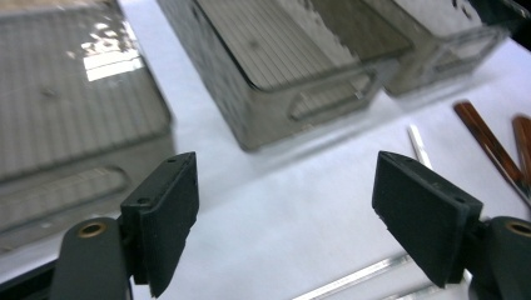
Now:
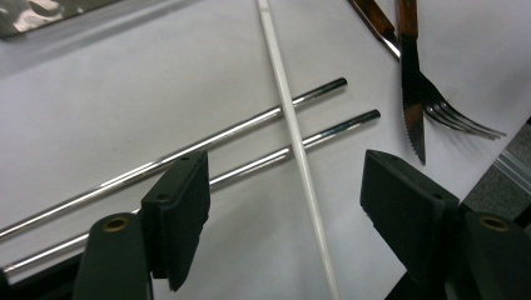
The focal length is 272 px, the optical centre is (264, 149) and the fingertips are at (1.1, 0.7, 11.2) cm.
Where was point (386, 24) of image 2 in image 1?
[516, 171]
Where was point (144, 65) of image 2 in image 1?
[340, 184]
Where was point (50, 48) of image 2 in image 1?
[275, 160]
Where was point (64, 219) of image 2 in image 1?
out of view
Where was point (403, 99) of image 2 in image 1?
out of view
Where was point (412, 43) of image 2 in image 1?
out of view
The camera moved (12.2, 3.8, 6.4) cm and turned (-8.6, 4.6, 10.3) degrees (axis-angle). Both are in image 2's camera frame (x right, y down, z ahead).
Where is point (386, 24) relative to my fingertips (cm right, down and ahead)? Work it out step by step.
Same point in image 1: (516, 171)
Lens distortion: small
With the camera's turn undone = (516, 171) rotated by (8.6, -4.6, -10.3) degrees = (477, 89)
Shift in x = 477 - 386 = 91 px
Pixels from centre = 477 - 264 = 213 px
Depth = (focal length × move right - pixels from centre × move ahead) / shift = (272 × 12.2 - 213 × 6.4) / 91 = (3318.4 - 1363.2) / 91 = 1955.2 / 91 = 21.5 cm
Right of the camera ≈ 9.8 cm
Down from the camera ≈ -10.0 cm
Offset = (right, down, depth) - fingertips = (9.8, -10.0, 21.5) - (1.1, 0.7, 11.2) = (8.7, -10.7, 10.3) cm
Between the fingers? no
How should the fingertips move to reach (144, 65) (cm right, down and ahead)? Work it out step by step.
Same point in image 1: (340, 184)
Lens distortion: small
With the camera's turn undone = (340, 184) rotated by (8.6, -4.6, -10.3) degrees = (318, 131)
Shift in x = 318 - 144 = 174 px
Pixels from centre = 318 - 264 = 54 px
Depth = (focal length × move right - pixels from centre × move ahead) / shift = (272 × 12.2 - 54 × 6.4) / 174 = (3318.4 - 345.6) / 174 = 2972.8 / 174 = 17.1 cm
Right of the camera = (x - centre x) × depth / focal length = (144 - 264) × 17.1 / 272 = -7.5 cm
Down from the camera = (y - centre y) × depth / focal length = (65 - 149) × 17.1 / 272 = -5.3 cm
Offset = (right, down, depth) - fingertips = (-7.5, -5.3, 17.1) - (1.1, 0.7, 11.2) = (-8.6, -6.0, 5.9) cm
Between the fingers? no
